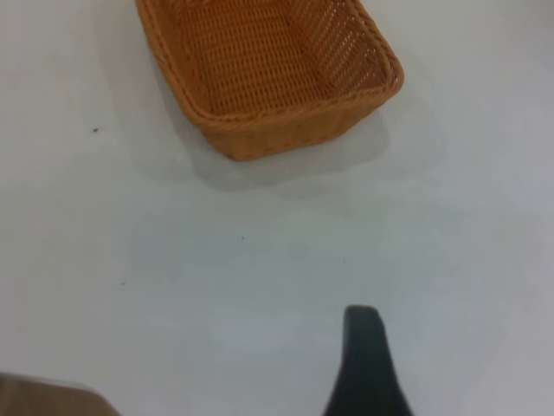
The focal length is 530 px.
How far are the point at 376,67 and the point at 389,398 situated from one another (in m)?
0.421

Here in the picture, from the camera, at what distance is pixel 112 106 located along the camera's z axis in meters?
0.530

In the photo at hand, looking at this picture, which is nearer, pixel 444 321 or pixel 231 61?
pixel 444 321

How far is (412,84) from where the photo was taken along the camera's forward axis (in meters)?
0.569

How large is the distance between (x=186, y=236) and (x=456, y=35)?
0.392 meters

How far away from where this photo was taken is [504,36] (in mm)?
612

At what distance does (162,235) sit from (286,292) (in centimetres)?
12.1

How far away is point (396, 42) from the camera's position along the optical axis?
0.599 meters

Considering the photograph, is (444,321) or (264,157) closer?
(444,321)

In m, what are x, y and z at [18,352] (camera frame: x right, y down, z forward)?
(-0.195, 0.108, 0.407)

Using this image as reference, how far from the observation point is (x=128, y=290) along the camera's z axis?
0.437 m

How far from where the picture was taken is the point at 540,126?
0.548m

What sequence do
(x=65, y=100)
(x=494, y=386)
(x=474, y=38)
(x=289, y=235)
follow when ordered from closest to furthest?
1. (x=494, y=386)
2. (x=289, y=235)
3. (x=65, y=100)
4. (x=474, y=38)

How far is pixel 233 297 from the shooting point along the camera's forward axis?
438 mm

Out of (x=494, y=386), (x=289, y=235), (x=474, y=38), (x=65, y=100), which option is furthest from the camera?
(x=474, y=38)

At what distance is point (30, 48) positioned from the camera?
562 millimetres

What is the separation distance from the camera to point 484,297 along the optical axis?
451mm

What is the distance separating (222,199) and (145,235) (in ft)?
0.250

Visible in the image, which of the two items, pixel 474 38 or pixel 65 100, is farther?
pixel 474 38

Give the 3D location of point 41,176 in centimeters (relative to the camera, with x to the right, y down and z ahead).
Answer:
(-21.1, -3.2, 48.6)

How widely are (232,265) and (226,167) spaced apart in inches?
4.04

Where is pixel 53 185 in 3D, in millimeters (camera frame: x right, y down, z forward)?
(-200, -24, 483)

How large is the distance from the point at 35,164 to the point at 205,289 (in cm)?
20.4
